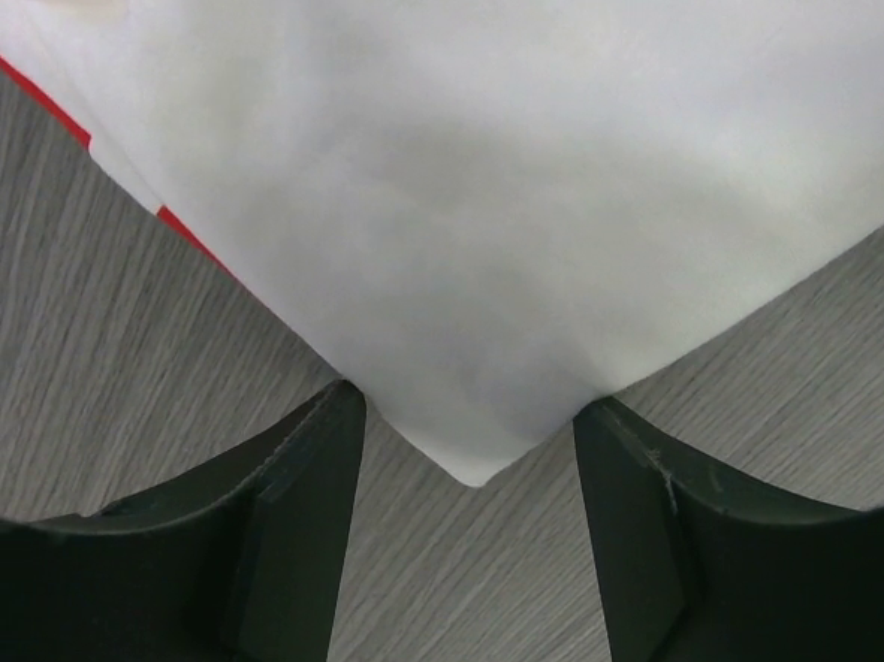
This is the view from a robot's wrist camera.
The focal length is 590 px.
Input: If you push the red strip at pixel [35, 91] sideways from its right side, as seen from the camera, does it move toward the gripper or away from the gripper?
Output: Away from the gripper.
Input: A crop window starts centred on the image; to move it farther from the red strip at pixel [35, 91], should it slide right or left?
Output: Right.
